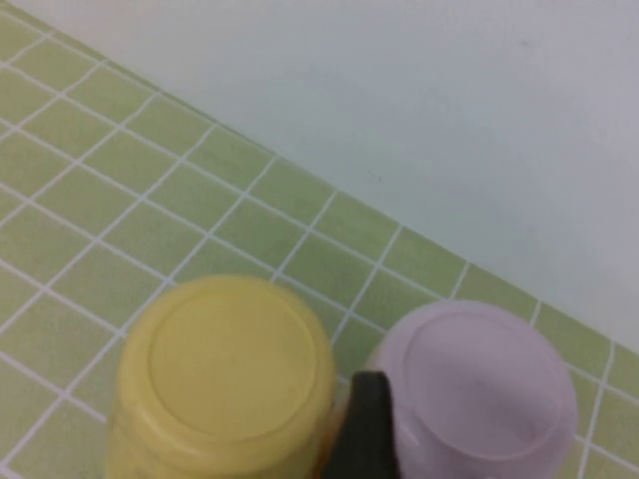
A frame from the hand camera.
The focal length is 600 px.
**Question:** Find the depth of the point at (x=71, y=250).
**Answer:** 36.8 cm

**Question:** How far away does the point at (x=45, y=45) sit from the point where this was shot?
**Answer:** 46.5 cm

**Question:** Please compute the straight-line distance between the point at (x=400, y=367) and the point at (x=124, y=436).
**Answer:** 8.2 cm

**Question:** which is nearer, the point at (x=20, y=422) or the point at (x=566, y=295)
**Answer:** The point at (x=20, y=422)

**Question:** Estimate the distance from the camera to the point at (x=124, y=436).
**Answer:** 16.6 cm

**Question:** Quick one: depth of the point at (x=289, y=223)?
**Answer:** 40.7 cm

**Question:** Could you estimate how far the point at (x=400, y=367) is from the camera?
**Answer:** 18.6 cm

